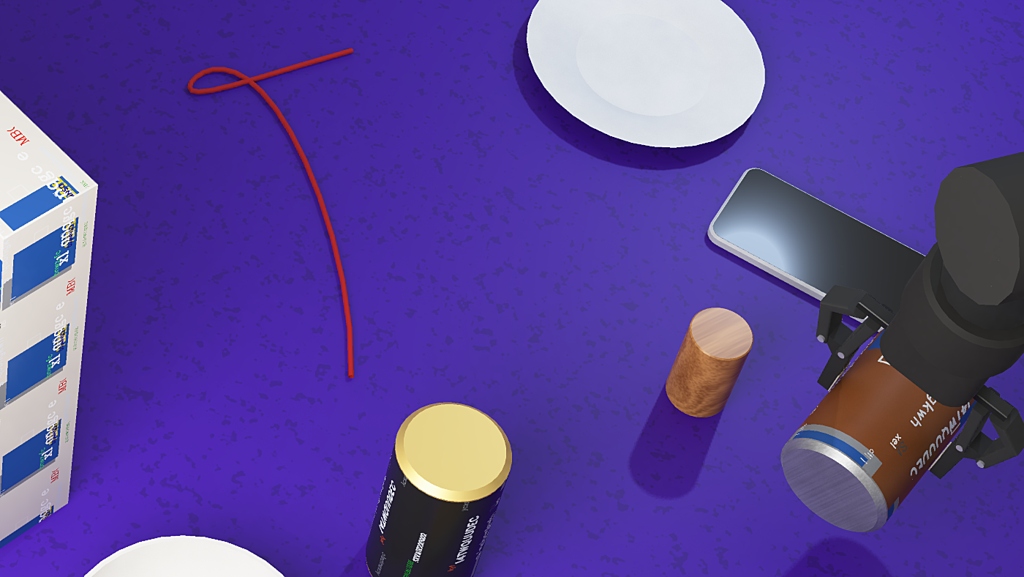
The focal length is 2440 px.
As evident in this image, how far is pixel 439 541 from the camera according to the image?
1.368 metres

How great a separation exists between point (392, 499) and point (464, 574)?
77 millimetres

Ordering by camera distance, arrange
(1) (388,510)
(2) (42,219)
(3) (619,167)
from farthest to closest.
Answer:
(3) (619,167)
(1) (388,510)
(2) (42,219)

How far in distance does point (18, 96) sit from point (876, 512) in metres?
0.625

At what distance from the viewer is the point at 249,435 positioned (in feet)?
4.850

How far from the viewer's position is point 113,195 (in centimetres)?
157.0

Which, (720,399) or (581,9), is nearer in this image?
(720,399)

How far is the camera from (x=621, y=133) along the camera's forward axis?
167.1 cm

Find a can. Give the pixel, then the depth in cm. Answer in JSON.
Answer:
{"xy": [439, 493], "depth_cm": 133.5}

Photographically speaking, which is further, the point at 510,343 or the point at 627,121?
the point at 627,121

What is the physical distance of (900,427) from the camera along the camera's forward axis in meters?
1.415

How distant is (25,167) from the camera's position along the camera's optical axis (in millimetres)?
1195

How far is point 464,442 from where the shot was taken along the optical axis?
135.6cm

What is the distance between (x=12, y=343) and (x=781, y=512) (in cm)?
51.7

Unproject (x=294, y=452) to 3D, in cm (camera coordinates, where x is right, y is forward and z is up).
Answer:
(-13.2, 147.7, -9.9)

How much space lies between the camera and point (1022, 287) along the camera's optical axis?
3.939ft

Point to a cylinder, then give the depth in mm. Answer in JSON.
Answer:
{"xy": [709, 362], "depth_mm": 1507}

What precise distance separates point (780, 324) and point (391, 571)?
1.152 feet

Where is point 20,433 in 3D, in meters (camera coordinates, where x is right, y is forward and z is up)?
(-0.266, 1.318, -0.079)
